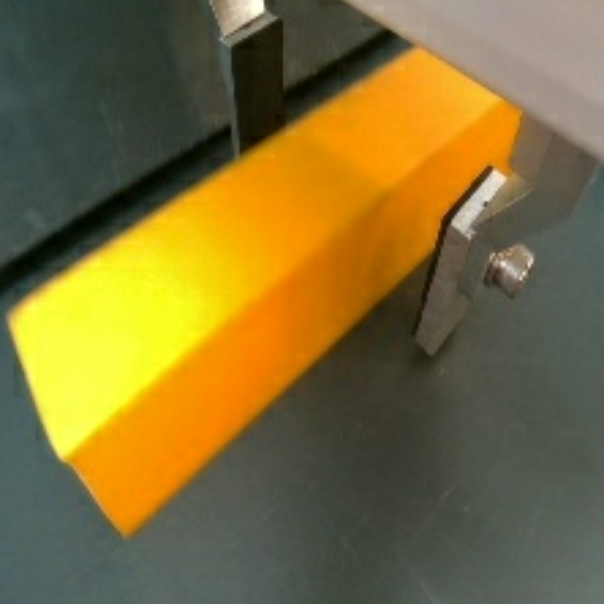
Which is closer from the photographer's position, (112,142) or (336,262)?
(336,262)

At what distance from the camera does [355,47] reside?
0.222 metres

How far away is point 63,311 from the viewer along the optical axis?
10.1cm

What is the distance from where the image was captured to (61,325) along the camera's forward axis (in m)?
0.099

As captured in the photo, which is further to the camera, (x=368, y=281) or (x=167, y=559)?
(x=368, y=281)

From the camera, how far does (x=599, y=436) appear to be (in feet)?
0.384

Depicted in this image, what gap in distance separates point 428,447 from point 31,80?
165 mm

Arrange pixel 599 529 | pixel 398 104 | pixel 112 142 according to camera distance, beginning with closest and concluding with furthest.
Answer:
1. pixel 599 529
2. pixel 398 104
3. pixel 112 142

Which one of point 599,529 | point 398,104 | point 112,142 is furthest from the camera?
point 112,142

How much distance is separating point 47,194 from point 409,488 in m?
0.146

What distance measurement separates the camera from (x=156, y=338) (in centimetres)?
9.6

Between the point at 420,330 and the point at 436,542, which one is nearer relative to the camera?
the point at 436,542

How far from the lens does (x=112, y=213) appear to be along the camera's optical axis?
17.5cm

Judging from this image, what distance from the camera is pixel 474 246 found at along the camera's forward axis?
0.356ft

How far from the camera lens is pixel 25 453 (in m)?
0.124

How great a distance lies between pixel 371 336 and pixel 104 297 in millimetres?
79

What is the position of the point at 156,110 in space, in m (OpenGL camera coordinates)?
(-0.059, 0.058, -0.175)

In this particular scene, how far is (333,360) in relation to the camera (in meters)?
0.135

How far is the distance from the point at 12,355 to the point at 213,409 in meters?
0.081

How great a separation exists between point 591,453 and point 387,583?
64mm

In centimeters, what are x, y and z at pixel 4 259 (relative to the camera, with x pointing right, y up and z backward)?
(-10.5, 1.1, -15.1)

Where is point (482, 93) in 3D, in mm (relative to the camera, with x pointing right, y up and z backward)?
(60, 52, -140)

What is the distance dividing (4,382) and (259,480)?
8.8 centimetres
